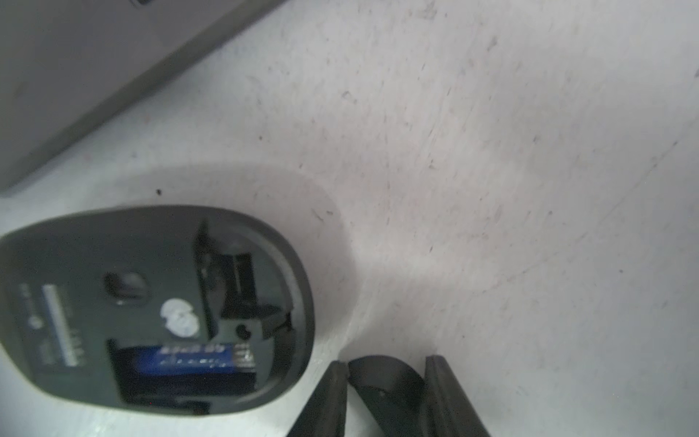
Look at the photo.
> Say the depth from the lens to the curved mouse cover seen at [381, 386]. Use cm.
8.8
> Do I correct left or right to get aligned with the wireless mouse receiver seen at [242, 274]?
left
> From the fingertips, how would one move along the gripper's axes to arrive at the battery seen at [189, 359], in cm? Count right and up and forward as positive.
-5.5, 1.6, -1.0
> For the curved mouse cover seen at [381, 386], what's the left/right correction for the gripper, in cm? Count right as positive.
0.8
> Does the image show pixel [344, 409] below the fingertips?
yes
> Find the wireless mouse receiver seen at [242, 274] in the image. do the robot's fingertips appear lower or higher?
lower
